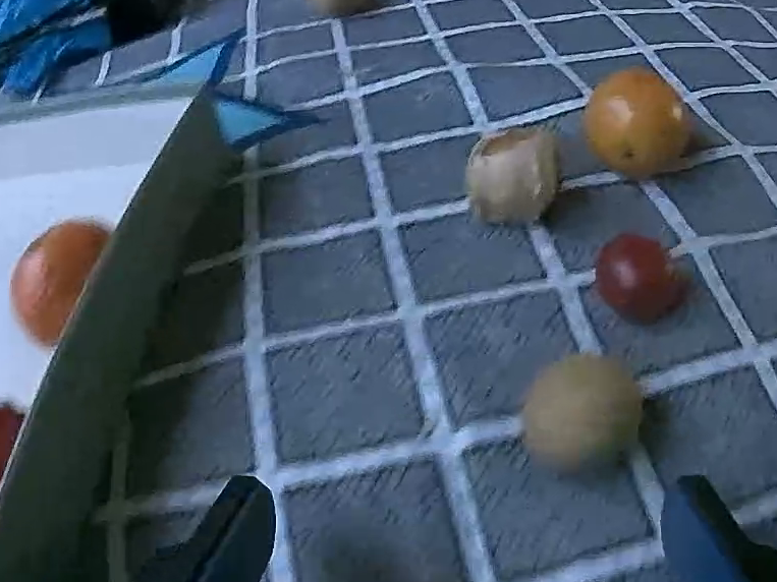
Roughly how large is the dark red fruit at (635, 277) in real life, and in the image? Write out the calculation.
Real size ≈ 2.4 cm
Opposite edges: (610, 240), (662, 315)
Size in the image = √((662 - 610)² + (315 - 240)²) = 91 px
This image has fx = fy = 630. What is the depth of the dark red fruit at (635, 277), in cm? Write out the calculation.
Depth = focal length · real size / size in the image = 630 · 2.4 / 91 = 16.6 cm
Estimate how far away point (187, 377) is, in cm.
15.7
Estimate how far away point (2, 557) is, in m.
0.097
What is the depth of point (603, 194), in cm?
19.3
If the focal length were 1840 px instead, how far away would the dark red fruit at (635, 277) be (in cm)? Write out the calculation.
Depth = focal length · real size / size in the image = 1840 · 2.4 / 91 = 48.5 cm
